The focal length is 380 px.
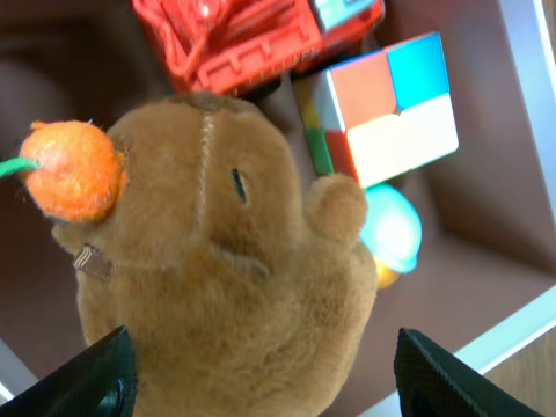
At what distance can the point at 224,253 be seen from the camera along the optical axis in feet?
0.310

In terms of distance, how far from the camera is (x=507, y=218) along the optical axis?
167 millimetres

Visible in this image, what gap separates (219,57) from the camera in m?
0.122

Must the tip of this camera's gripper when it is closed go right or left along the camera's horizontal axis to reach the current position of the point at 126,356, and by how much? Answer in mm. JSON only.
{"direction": "left", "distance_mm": 33}

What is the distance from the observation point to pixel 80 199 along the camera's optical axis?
3.72 inches

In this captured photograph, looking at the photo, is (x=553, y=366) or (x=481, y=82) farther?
(x=553, y=366)

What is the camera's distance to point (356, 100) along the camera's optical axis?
14.9 centimetres

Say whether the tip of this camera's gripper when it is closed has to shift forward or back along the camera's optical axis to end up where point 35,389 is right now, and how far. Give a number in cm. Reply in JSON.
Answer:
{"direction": "back", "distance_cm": 3.3}

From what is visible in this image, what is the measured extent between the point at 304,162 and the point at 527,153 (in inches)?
3.92

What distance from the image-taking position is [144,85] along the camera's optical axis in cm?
17.2

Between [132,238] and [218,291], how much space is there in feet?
0.087

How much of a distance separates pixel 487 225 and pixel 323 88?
4.11 inches

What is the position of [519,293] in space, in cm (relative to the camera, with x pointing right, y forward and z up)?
(10.5, 16.5, -3.7)

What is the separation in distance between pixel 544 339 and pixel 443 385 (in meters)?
0.281

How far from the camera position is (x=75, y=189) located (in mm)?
93

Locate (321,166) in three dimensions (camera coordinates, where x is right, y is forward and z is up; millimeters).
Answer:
(22, 191, 21)

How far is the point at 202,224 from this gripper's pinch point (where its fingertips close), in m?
0.035

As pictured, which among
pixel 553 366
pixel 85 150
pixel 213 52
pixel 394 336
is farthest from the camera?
pixel 553 366

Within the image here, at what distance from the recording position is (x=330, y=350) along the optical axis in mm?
96

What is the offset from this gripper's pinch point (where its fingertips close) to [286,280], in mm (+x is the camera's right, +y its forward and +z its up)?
(4, 2, 16)

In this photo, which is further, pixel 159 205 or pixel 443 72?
pixel 443 72

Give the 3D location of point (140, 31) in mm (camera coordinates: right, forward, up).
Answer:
(-62, 167, 80)

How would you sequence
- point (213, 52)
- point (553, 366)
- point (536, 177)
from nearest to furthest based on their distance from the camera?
point (213, 52), point (536, 177), point (553, 366)

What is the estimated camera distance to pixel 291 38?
0.406 feet

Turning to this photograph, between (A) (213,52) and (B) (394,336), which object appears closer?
(A) (213,52)

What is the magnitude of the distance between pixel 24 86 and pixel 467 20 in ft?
0.599

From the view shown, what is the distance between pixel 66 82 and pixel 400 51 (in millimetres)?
143
